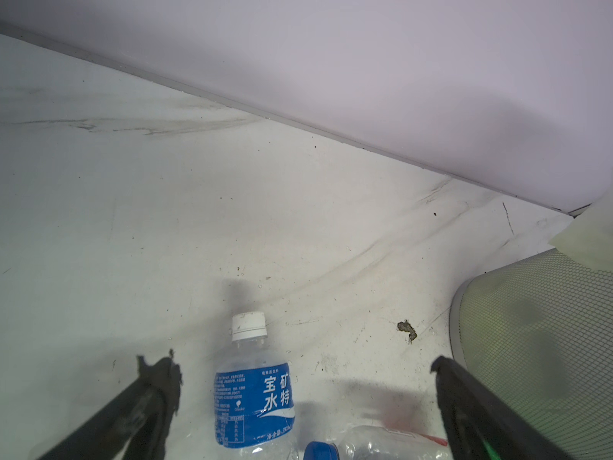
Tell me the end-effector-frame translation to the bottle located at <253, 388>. Left: 0.044 metres, down: 0.105 metres and forward: 0.062 metres.
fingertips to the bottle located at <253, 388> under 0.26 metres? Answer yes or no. Yes.
